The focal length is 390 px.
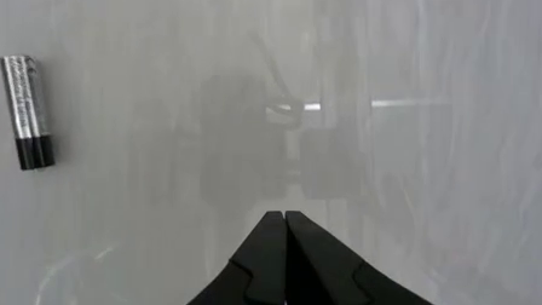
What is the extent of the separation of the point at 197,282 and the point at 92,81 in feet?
0.348

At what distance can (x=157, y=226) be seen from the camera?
0.181 meters

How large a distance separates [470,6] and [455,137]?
0.197 ft

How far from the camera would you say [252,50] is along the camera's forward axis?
177 mm

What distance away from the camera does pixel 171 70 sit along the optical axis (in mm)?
174

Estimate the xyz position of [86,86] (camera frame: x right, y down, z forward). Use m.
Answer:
(-0.083, -0.030, 0.171)

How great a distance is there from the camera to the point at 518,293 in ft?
0.673

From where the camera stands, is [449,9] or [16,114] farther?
[449,9]

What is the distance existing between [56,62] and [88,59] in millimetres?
15

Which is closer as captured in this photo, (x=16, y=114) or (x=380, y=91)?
(x=16, y=114)

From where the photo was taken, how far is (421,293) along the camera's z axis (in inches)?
7.86

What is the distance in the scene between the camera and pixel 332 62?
18.2cm

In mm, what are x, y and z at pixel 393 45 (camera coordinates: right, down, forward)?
(56, -49, 184)

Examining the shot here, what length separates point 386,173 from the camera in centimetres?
19.1

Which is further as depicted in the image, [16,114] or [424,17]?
[424,17]

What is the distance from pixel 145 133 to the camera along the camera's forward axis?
176mm

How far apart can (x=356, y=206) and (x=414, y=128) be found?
46 millimetres

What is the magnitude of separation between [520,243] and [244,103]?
15.5 centimetres

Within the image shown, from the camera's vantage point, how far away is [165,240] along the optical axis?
18.3 centimetres

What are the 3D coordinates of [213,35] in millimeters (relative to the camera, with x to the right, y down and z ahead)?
(-26, -52, 175)

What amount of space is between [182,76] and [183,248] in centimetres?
8.1
